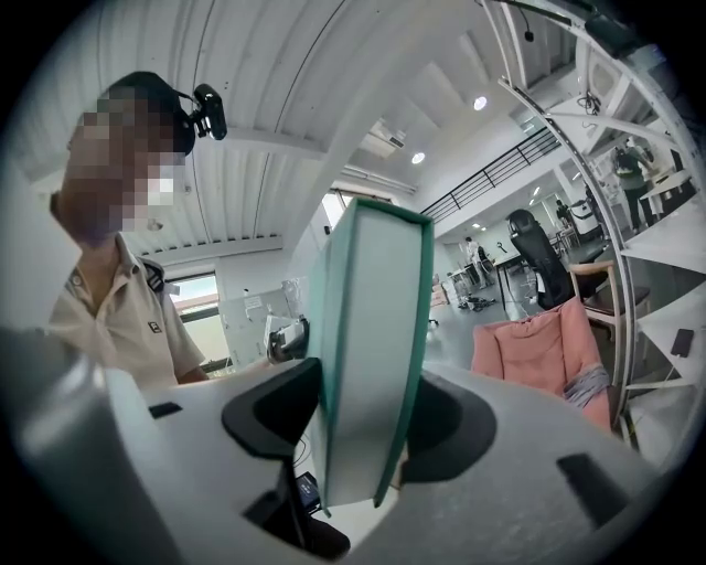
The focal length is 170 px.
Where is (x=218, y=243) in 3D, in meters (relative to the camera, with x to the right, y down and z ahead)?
(-2.192, -0.539, 2.233)

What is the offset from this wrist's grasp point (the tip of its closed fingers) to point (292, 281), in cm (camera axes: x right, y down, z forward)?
(-94.1, 2.9, 236.7)

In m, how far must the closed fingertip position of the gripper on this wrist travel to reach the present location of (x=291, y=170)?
2.15

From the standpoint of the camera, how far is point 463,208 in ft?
17.05

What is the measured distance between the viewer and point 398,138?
3989 mm

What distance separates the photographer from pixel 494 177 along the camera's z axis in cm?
409.8

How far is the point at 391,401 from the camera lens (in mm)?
73

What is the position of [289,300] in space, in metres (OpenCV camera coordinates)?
(-0.950, 0.353, 2.331)

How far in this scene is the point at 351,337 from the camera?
0.237 feet

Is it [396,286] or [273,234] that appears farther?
[273,234]

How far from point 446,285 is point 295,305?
14.453 feet

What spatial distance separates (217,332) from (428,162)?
822.1 cm

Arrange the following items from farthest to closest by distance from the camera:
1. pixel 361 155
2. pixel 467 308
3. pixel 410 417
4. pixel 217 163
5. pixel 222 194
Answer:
pixel 361 155
pixel 467 308
pixel 222 194
pixel 217 163
pixel 410 417

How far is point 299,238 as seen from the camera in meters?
2.79

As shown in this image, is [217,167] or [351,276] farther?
[217,167]

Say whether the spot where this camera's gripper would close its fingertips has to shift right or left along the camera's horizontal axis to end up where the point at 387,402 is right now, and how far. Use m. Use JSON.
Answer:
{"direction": "right", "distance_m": 0.024}

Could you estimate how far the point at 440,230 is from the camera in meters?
6.10

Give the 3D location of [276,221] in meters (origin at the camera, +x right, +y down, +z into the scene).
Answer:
(-1.252, -0.889, 2.456)

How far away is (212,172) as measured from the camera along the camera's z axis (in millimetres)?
1201

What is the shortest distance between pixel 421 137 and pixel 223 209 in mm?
6023

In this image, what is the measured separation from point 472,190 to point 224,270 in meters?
7.47

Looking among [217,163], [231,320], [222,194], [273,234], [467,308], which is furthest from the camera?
[467,308]

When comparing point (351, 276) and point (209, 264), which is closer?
point (351, 276)

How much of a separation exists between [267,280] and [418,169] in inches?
269.33

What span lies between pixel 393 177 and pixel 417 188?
1291 millimetres

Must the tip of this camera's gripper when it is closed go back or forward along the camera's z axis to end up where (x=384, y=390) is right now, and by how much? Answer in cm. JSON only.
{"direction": "back", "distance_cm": 3.4}

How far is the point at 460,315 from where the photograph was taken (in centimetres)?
316.7
